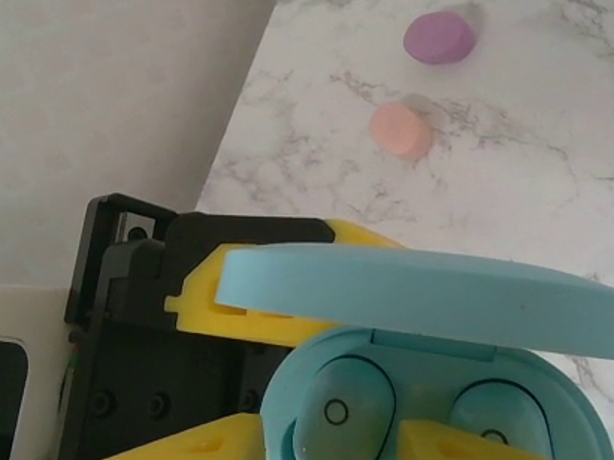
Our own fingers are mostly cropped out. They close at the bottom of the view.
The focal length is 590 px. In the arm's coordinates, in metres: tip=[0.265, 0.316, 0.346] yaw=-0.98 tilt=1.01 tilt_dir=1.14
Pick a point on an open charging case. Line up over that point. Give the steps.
Open charging case: pixel (563, 441)
Going straight down, the gripper lands at: (340, 441)
Error right in the picture ≈ 0.030 m
Error up in the picture ≈ -0.001 m
Picture right, in the arm's axes = (cos(yaw), sin(yaw)) = (cos(-0.98), sin(-0.98)) = (0.557, -0.830)
Picture up, in the arm's axes = (-sin(yaw), cos(yaw)) = (0.830, 0.557)
Move = error right × picture right + error up × picture up = 0.030 × (0.557, -0.830) + (-0.001) × (0.830, 0.557) = (0.016, -0.025) m
Target = tip + move = (0.265, 0.316) + (0.016, -0.025) = (0.281, 0.291) m
Length of the move = √(0.016² + (-0.025)²) = 0.030 m
Already lined up (within 0.02 m)? 0.030 ≥ 0.02, so no
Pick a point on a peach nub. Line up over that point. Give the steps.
Peach nub: pixel (399, 129)
Going straight down, the gripper lands at: (340, 441)
Error right in the picture ≈ -0.180 m, ignoring height (the point only appears right of the landing spot because of the viewpoint)
Error up in the picture ≈ 0.246 m
Picture right, in the arm's axes = (cos(yaw), sin(yaw)) = (cos(-0.98), sin(-0.98)) = (0.557, -0.830)
Picture up, in the arm's axes = (-sin(yaw), cos(yaw)) = (0.830, 0.557)
Move = error right × picture right + error up × picture up = -0.180 × (0.557, -0.830) + 0.246 × (0.830, 0.557) = (0.104, 0.286) m
Target = tip + move = (0.265, 0.316) + (0.104, 0.286) = (0.369, 0.602) m
Length of the move = √(0.104² + 0.286²) = 0.304 m
Already lined up (within 0.02 m)? 0.304 ≥ 0.02, so no
